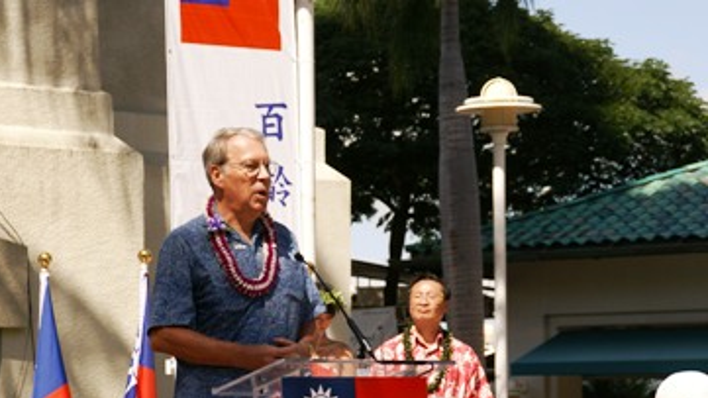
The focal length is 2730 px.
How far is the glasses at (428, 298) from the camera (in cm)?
1200.0
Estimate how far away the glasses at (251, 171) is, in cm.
798.0
